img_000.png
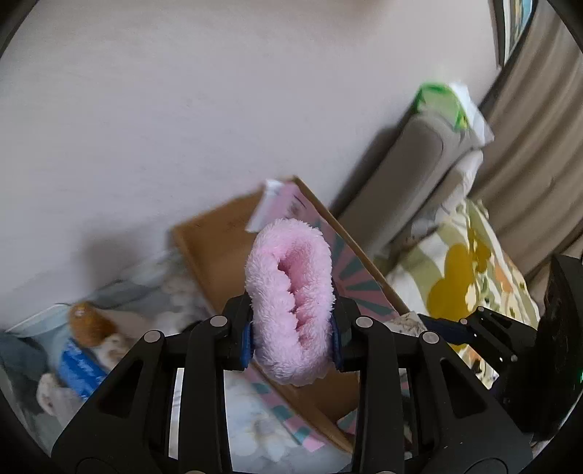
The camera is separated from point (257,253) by 10.1 cm.
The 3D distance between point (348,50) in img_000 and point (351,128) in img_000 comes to 12.7 cm.
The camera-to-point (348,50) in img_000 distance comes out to 17.3 cm.
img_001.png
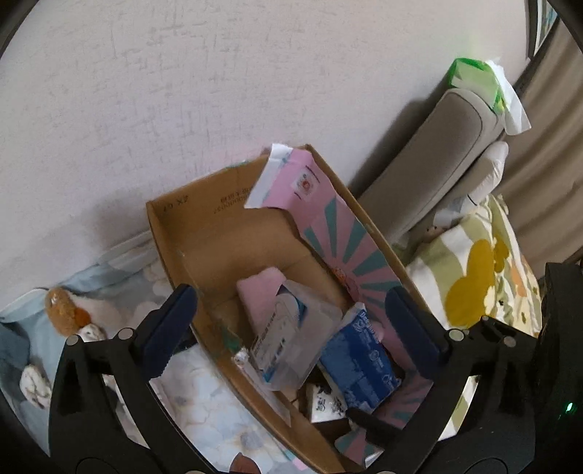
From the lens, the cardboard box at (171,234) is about 22.0 cm away.
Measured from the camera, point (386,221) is 32.9 cm away.
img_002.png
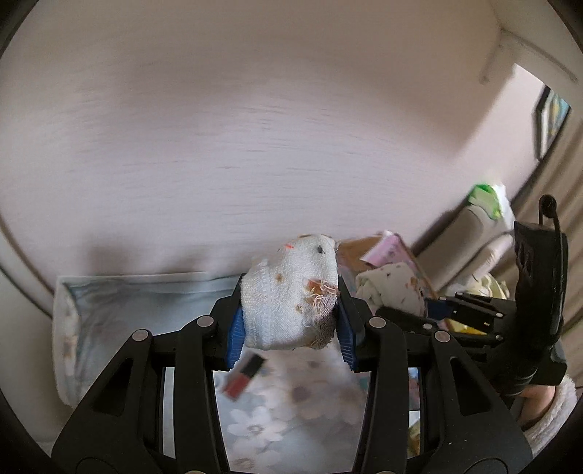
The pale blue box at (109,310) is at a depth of 22.9 cm.
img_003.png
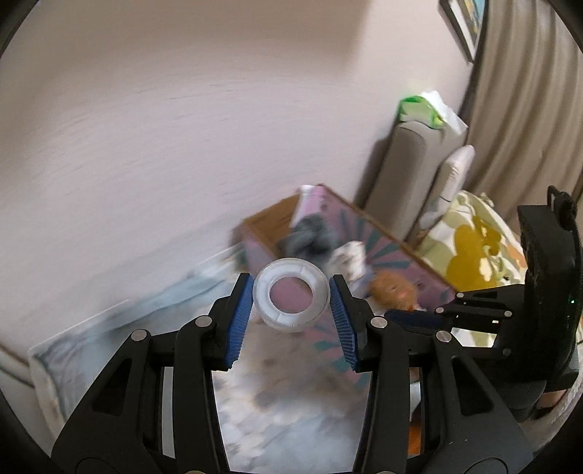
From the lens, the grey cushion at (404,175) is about 43.6 cm away.
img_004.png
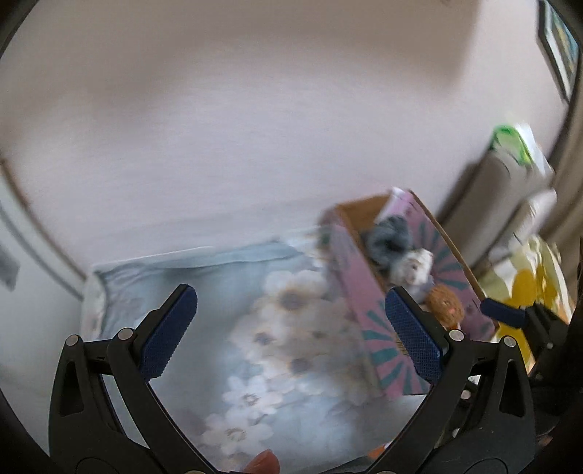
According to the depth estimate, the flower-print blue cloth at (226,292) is 36.8 cm from the camera.
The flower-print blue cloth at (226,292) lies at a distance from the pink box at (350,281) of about 21.0 cm.
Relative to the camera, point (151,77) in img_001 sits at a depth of 10.8 cm.
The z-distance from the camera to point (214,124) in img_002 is 18.9 cm.
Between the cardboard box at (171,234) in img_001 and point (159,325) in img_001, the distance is 17.2 cm.
